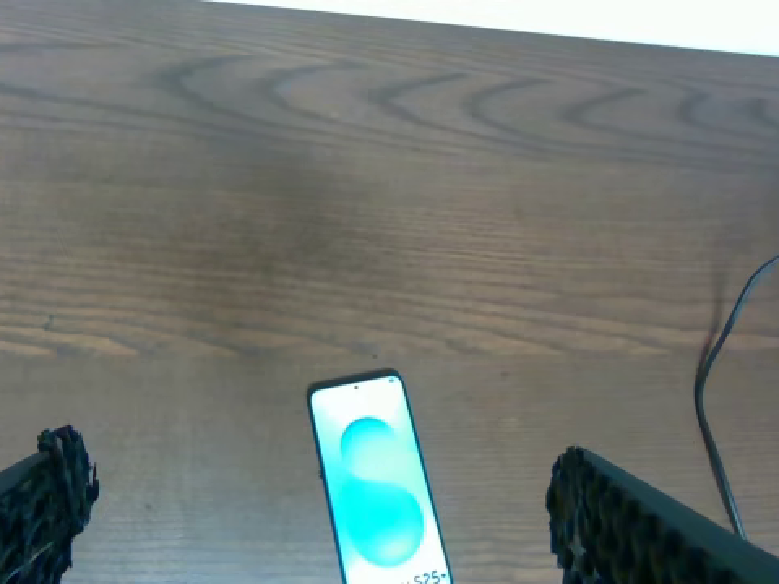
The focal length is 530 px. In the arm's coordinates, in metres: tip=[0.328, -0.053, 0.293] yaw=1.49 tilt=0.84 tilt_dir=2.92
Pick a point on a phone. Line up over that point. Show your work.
Phone: at (369, 448)
Going straight down, the gripper lands at: (250, 490)
Error right in the image ≈ 0.084 m
Error up in the image ≈ 0.029 m
Image right, in the arm's axes = (cos(yaw), sin(yaw)) = (cos(1.49), sin(1.49)) = (0.081, 0.997)
Image up, in the arm's axes = (-sin(yaw), cos(yaw)) = (-0.997, 0.081)
Move = error right × image right + error up × image up = 0.084 × (0.081, 0.997) + 0.029 × (-0.997, 0.081) = (-0.022, 0.086) m
Target = tip + move = (0.328, -0.053) + (-0.022, 0.086) = (0.306, 0.033) m
Distance to move = √((-0.022)² + 0.086²) = 0.089 m
Already lined up (within 0.02 m)? 0.089 ≥ 0.02, so no
